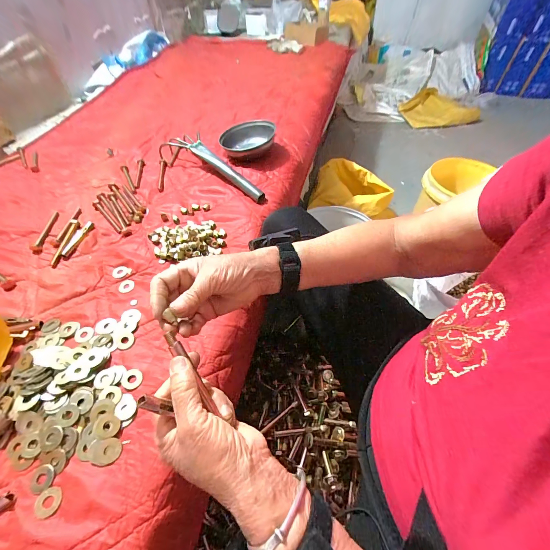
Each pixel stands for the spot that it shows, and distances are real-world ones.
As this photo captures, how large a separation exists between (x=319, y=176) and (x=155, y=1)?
0.870m

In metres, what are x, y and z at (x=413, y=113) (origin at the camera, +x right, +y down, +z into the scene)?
(1.009, -1.176, 2.001)

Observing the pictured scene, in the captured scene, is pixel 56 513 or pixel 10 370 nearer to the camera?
pixel 56 513

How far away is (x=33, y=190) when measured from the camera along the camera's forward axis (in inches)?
24.48

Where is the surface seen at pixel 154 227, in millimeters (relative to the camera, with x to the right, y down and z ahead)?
(-233, -92, 535)

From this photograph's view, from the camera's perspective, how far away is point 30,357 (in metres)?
0.366

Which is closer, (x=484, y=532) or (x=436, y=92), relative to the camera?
(x=484, y=532)

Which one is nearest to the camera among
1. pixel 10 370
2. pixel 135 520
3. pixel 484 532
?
pixel 484 532

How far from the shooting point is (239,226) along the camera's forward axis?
52.4 cm

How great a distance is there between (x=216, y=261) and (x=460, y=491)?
0.279 meters

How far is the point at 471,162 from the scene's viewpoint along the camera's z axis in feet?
3.395

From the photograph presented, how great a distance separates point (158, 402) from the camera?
0.228m

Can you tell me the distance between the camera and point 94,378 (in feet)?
1.150

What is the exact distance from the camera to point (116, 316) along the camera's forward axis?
0.413m

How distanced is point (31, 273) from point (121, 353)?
0.813 ft

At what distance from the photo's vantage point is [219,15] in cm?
132.5

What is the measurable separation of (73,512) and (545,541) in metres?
0.381

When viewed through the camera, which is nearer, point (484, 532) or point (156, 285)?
point (484, 532)

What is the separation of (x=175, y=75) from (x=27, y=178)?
66.6 cm

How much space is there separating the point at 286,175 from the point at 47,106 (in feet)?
2.690

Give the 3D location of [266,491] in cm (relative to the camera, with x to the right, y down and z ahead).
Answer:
(-0.6, 16.2, 20.6)

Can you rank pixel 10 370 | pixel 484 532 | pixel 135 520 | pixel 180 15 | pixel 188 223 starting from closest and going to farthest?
1. pixel 484 532
2. pixel 135 520
3. pixel 10 370
4. pixel 188 223
5. pixel 180 15

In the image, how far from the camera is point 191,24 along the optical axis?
131.9 centimetres
